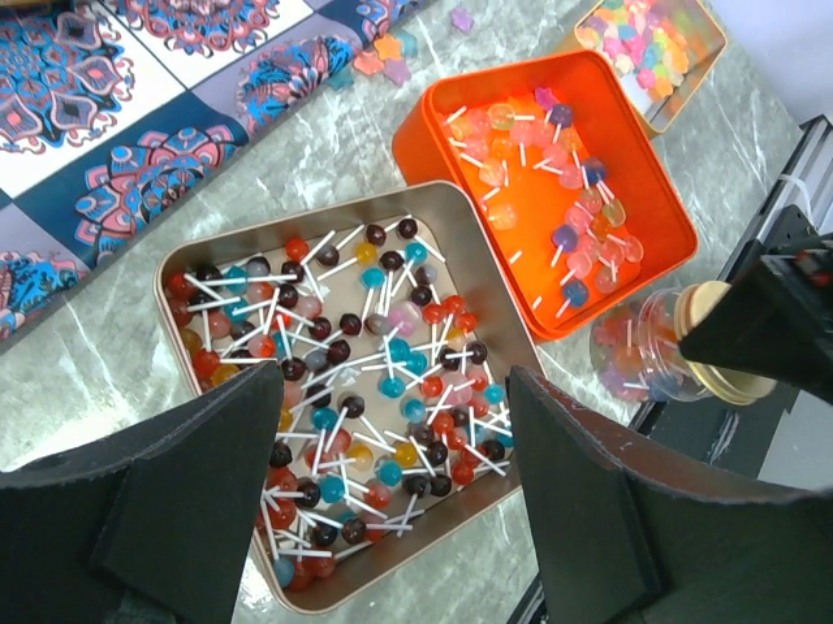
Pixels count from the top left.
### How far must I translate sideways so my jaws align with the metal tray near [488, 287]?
Right: 5 centimeters.

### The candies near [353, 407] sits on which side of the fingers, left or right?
Left.

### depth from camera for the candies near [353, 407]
30 centimeters.

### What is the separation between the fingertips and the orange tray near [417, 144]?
23 centimeters.

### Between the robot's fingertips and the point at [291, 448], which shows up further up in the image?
The robot's fingertips.

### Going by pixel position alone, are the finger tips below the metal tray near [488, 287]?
Yes.

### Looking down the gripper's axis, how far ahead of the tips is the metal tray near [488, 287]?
14 centimeters.

